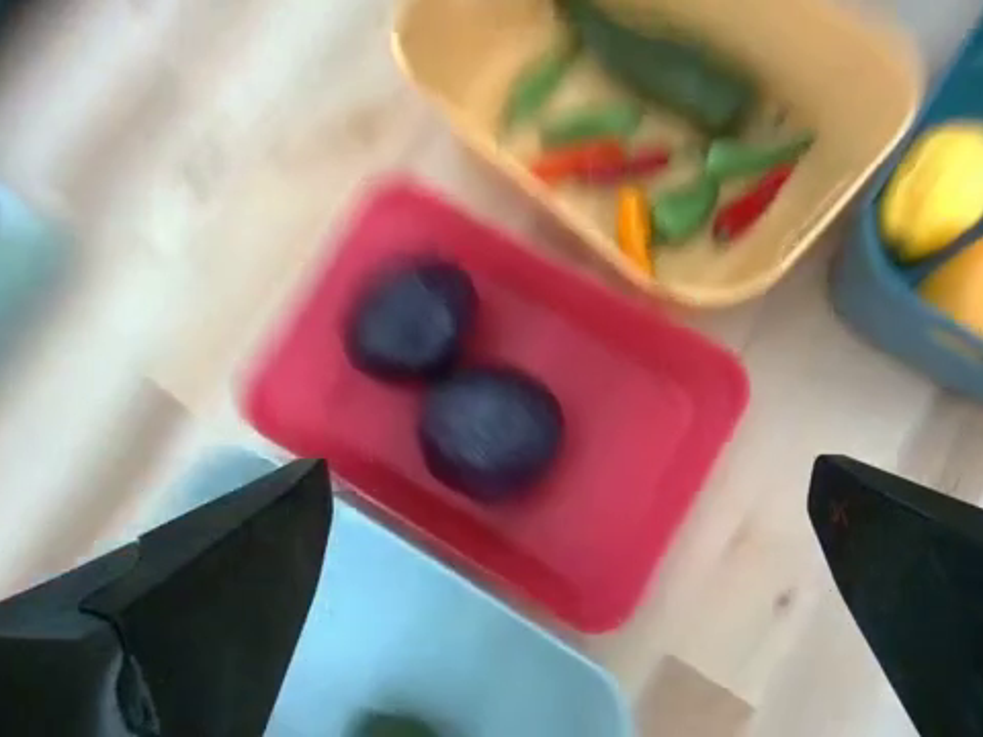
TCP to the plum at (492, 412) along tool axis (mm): 170
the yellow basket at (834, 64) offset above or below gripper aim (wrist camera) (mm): 86 up
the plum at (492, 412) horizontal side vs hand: left
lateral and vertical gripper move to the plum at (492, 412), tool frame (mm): 19 left; 58 down
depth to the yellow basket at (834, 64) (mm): 295
